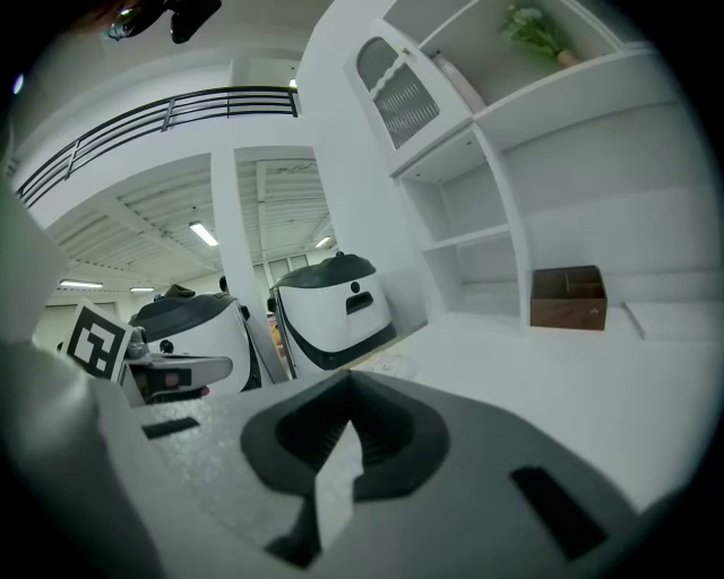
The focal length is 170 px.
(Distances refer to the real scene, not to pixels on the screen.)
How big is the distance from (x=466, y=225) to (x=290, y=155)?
1738 mm

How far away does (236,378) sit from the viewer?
20.08 inches

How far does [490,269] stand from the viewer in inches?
20.38

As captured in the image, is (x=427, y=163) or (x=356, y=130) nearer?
(x=427, y=163)

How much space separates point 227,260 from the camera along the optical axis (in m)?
1.08

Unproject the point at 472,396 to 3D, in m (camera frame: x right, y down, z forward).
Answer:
(0.181, 0.168, 0.213)

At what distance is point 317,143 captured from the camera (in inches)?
49.69

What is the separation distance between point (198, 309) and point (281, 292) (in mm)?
379

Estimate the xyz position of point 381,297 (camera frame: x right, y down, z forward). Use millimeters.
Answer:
(129, 43, 889)

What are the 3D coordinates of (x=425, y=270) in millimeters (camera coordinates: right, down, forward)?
(216, -60, 513)

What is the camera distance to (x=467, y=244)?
22.34 inches

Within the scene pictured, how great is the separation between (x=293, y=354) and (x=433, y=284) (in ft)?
2.39

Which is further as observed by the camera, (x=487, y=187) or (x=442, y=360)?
(x=487, y=187)

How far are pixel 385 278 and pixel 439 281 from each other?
53.0 cm

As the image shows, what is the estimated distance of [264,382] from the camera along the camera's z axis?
0.64 m

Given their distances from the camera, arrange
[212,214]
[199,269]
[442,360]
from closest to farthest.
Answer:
[442,360] → [212,214] → [199,269]

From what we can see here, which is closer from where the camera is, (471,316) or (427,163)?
(427,163)

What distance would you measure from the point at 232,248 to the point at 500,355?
153.7 centimetres

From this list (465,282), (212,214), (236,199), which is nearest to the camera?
(465,282)

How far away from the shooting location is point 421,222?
0.51 m

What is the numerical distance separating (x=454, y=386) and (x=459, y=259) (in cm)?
51.5

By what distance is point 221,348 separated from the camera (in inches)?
19.56

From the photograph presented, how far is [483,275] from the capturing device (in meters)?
0.55
